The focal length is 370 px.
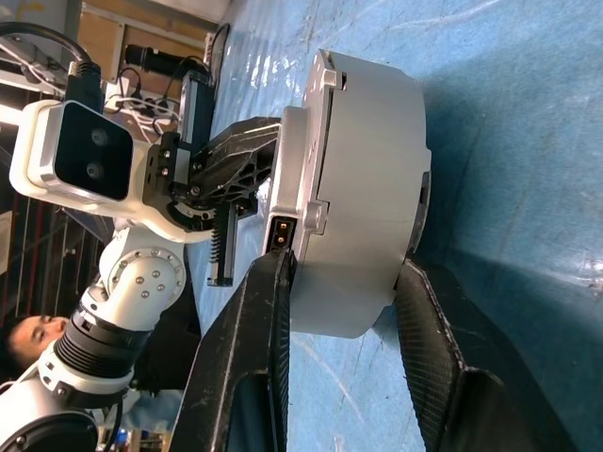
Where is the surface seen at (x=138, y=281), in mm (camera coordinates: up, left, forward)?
(-39, 110, 258)

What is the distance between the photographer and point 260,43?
42.6 centimetres

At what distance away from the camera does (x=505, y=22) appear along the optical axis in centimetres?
10.7

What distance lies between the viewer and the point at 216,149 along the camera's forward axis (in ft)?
0.578

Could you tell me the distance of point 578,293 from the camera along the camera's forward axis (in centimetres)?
7.7

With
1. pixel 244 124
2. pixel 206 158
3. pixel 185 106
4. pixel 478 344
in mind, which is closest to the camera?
pixel 478 344

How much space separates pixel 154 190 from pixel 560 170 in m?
0.168

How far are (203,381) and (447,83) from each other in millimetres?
119

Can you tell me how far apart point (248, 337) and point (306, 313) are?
0.037m

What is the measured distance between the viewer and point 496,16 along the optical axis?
111mm

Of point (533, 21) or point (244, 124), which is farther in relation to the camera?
point (244, 124)

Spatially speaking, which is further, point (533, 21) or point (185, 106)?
point (185, 106)

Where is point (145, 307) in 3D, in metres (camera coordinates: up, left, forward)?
(-0.059, 0.108, 0.265)

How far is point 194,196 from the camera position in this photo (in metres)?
0.186

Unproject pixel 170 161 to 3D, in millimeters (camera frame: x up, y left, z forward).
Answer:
(32, 64, 186)

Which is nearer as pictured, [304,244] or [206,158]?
[304,244]

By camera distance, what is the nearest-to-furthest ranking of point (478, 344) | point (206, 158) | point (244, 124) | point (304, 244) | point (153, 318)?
point (478, 344) → point (304, 244) → point (244, 124) → point (206, 158) → point (153, 318)

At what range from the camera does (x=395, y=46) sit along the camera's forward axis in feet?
0.530

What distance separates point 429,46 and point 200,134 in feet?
0.412

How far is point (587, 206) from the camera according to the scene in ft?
0.259

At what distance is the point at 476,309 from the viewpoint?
6.9 cm

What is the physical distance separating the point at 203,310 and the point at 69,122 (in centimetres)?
38.2

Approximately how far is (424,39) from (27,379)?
328 mm
